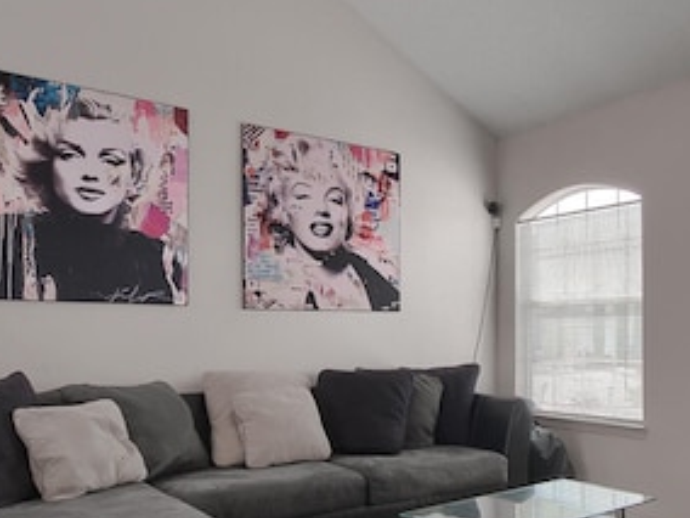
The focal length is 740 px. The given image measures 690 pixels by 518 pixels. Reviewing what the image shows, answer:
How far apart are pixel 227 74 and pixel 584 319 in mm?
2521

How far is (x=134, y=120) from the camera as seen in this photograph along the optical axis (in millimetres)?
3980

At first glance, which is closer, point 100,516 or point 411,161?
point 100,516

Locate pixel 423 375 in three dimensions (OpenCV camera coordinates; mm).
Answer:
(478, 696, 4316)

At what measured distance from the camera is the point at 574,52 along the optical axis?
4062 mm

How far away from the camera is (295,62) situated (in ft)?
14.7

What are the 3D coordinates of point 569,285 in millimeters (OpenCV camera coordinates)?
(1472, 171, 4638)

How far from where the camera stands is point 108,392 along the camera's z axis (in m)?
3.54

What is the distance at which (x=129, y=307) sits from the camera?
12.8 ft

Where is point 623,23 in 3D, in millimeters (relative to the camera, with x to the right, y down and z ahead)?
(1424, -1201, 3688)

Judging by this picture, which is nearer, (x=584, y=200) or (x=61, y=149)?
(x=61, y=149)

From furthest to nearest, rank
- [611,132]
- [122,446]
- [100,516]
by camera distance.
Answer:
[611,132] → [122,446] → [100,516]

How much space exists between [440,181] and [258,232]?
1.34m

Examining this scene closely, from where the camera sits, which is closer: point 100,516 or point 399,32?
point 100,516

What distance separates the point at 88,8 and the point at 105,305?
1406mm

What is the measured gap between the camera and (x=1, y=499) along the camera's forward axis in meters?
2.92

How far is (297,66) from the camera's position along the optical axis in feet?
14.7

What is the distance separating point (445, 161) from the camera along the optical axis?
496 centimetres

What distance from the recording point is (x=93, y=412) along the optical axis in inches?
131

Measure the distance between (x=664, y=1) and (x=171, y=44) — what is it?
2.47 m

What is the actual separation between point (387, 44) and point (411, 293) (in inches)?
61.1

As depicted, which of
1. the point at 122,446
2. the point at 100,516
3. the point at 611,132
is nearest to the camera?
the point at 100,516

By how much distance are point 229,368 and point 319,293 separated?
26.4 inches
